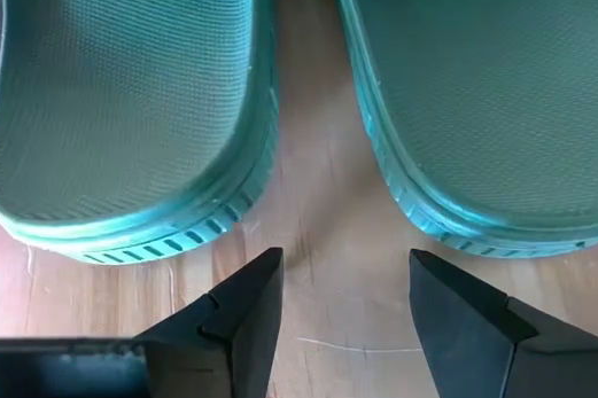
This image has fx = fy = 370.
### Vertically, in the tool's frame, how far is it from the tool tip's line to the sage-green slide located at column 520, row 90, in millimetres? No need to be exact. Use a full sentence.
Seen from the wrist camera, the sage-green slide located at column 520, row 90 sits off the gripper axis vertically, at 50 mm up.

### Quick one: lateral offset from the jaws to the sage-green slide located at column 520, row 90, in millimetres? No need to be exact. Use a full sentence.
The left/right gap between the gripper fingers and the sage-green slide located at column 520, row 90 measures 43 mm to the right.

### How far forward along the gripper's axis does the sage-green slide located at column 520, row 90 sit relative to the gripper's fingertips, in millimetres? No need to be exact. Use a full sentence.
For the fingertips to be even with the sage-green slide located at column 520, row 90, the arm must advance 5 mm.

